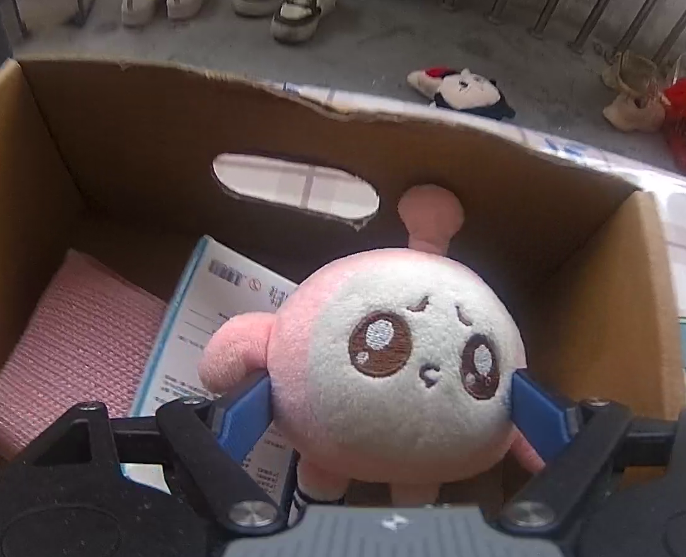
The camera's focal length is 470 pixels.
### the depth at the surface at 69,312 in centimetres?
20.3 cm

### Which one is more distant from the lens: the surface at 187,62 or the surface at 26,213?
the surface at 187,62

### In terms of distance to the camera, which is greater: the surface at 448,384 or the surface at 538,54?
the surface at 538,54

### distance from camera to the surface at 454,346 in centimetres?
12.9 cm

### From where this photo was taken, how far away is the surface at 446,161 in centimetres?
17.6 cm

